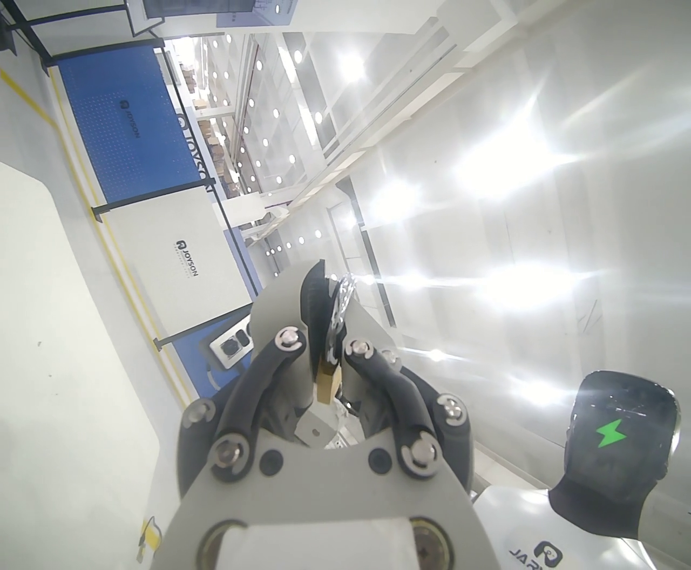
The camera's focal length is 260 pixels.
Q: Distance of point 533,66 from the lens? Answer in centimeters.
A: 241.0 cm
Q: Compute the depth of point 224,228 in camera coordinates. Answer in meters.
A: 2.830 m
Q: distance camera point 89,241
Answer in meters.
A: 2.206 m
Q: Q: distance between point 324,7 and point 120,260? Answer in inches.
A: 130.6 in
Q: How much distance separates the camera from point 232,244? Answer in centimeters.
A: 291.0 cm
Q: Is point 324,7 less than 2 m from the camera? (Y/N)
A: N
